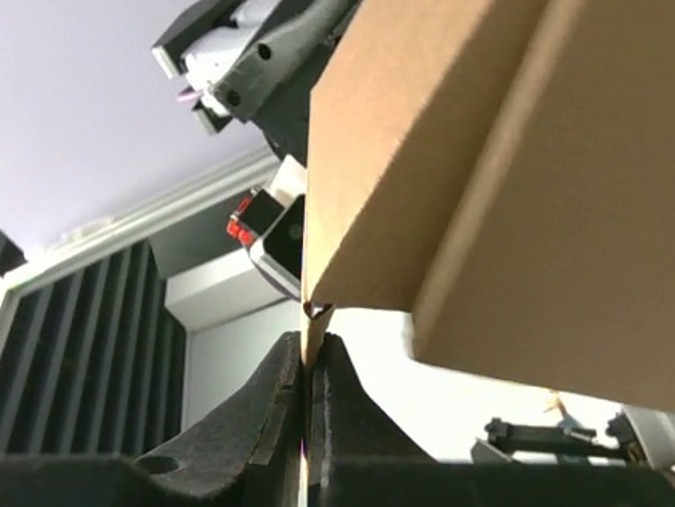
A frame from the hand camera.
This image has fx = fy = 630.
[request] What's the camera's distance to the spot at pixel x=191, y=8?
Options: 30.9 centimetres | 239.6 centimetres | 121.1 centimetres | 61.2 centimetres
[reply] 61.2 centimetres
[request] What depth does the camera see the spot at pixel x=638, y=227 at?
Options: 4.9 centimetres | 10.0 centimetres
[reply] 10.0 centimetres
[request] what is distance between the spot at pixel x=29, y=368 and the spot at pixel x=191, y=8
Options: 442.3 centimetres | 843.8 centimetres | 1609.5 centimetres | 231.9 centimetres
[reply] 231.9 centimetres
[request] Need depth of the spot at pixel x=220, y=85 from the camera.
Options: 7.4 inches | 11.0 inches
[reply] 11.0 inches
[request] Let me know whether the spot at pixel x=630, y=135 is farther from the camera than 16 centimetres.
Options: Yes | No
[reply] No
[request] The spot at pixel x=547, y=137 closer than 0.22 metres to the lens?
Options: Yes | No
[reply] Yes
